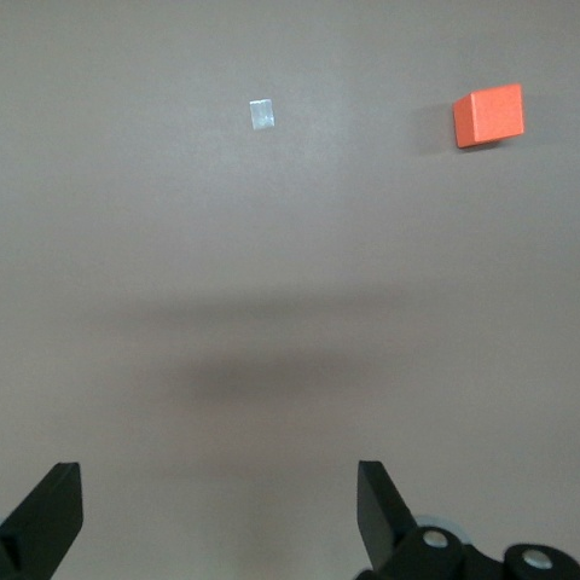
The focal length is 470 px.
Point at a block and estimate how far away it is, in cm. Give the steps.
Position in the image: (489, 115)
Edges: (484, 88), (493, 141)
Apparent span = sqrt((493 - 484)^2 + (141 - 88)^2) = 54 px
Actual span ≈ 5.3 cm
Depth = focal length * actual span / apparent span = 470 * 5.3 / 54 = 46.1 cm
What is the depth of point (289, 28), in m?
0.502
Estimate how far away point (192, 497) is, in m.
0.614
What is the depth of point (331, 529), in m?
0.614
